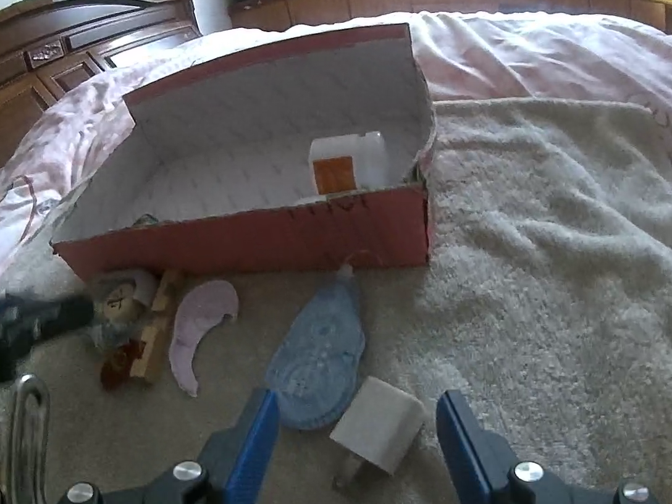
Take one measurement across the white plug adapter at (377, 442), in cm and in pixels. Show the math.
Real size ~ 2.8 cm
Edges: (339, 419), (403, 459)
Apparent size = sqrt((403 - 339)**2 + (459 - 419)**2) = 75 px
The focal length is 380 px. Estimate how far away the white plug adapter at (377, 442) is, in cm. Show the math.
Depth = focal length * real size / apparent size = 380 * 2.8 / 75 = 14.2 cm
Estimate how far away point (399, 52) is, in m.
0.24
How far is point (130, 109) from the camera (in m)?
0.29
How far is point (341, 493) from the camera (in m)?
0.14
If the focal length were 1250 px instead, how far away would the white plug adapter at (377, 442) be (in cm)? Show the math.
Depth = focal length * real size / apparent size = 1250 * 2.8 / 75 = 46.7 cm
